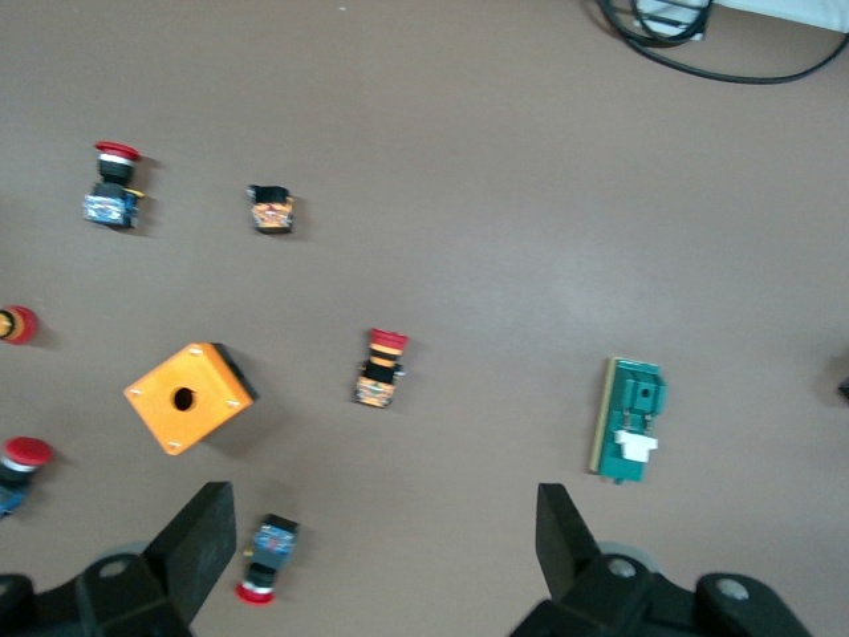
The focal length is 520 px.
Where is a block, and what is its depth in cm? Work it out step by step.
Location: (183, 398)
Edges: (167, 361), (214, 428)
Size in pixels = √((214 − 167)² + (428 − 361)²) = 82 px
True size ≈ 7.3 cm
Distance = focal length × true size / size in pixels = 520 × 7.3 / 82 = 46.3 cm
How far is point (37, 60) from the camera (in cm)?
51.2
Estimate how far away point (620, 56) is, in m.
0.542
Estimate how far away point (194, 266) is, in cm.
51.8
